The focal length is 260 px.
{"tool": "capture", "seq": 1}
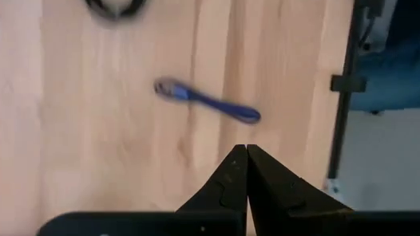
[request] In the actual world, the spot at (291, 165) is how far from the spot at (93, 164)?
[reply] 292 mm
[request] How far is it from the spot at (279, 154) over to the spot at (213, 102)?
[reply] 133 mm
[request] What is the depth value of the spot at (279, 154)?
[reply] 398 mm
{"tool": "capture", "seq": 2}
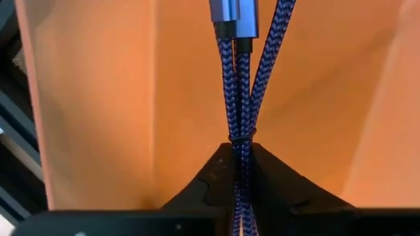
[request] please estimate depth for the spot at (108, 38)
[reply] 105 mm
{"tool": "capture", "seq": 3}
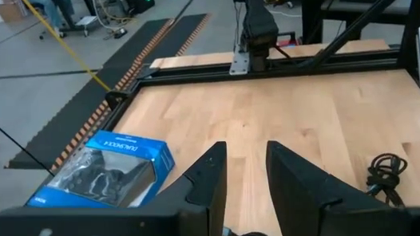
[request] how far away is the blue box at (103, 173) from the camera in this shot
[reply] 463 mm
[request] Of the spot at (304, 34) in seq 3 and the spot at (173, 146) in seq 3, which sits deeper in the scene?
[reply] the spot at (304, 34) in seq 3
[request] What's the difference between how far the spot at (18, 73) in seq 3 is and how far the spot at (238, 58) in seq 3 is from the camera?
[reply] 2842 mm
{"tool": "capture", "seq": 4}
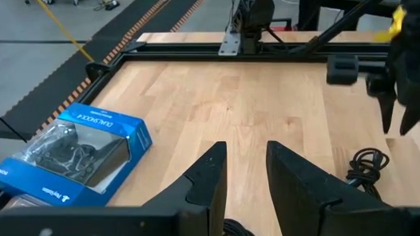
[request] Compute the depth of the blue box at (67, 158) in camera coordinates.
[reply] 422 mm
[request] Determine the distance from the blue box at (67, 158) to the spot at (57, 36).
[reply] 3498 mm
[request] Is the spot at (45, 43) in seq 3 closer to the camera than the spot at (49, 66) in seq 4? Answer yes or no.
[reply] no
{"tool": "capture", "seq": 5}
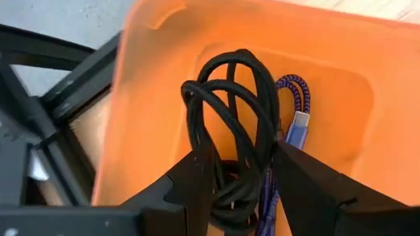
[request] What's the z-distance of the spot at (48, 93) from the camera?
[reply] 182 mm
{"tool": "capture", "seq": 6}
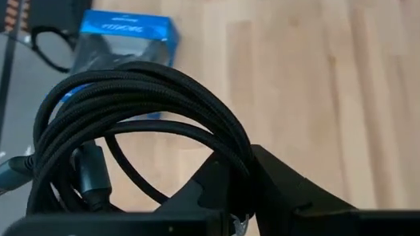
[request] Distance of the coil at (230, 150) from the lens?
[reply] 90 mm
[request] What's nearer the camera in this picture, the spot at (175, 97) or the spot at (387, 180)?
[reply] the spot at (175, 97)
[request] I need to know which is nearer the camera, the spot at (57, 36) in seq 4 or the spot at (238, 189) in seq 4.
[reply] the spot at (238, 189) in seq 4
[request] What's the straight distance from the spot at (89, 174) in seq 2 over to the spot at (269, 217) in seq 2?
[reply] 75 mm
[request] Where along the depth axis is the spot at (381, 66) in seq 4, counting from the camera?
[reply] 286 mm
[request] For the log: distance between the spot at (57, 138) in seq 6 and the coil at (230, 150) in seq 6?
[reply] 63 mm
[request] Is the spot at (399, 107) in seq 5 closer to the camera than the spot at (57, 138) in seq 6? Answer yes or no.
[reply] no
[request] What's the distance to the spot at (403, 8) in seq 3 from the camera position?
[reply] 715 mm
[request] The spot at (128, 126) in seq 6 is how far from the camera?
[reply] 95 mm
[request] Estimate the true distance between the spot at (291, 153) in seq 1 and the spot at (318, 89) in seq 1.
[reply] 107 mm
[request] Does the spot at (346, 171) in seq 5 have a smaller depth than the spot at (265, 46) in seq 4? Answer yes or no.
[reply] yes
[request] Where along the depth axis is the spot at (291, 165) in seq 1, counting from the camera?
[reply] 404 mm
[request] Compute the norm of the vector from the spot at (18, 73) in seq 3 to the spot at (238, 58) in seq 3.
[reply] 3955 mm
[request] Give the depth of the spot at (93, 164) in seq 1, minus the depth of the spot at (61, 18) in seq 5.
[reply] -816 mm
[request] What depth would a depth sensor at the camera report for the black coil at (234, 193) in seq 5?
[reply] 125 mm
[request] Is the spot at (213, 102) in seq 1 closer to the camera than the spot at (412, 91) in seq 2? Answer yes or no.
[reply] no
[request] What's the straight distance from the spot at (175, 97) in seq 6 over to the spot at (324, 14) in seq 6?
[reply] 495 mm
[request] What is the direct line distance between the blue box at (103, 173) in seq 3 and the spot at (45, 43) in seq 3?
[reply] 5041 mm
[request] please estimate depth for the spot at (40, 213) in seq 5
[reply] 37 mm
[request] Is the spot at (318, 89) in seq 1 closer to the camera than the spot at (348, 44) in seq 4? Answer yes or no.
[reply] yes
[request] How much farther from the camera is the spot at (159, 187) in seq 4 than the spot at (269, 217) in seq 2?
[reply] 358 mm
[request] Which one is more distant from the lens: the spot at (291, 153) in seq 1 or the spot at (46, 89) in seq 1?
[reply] the spot at (291, 153) in seq 1
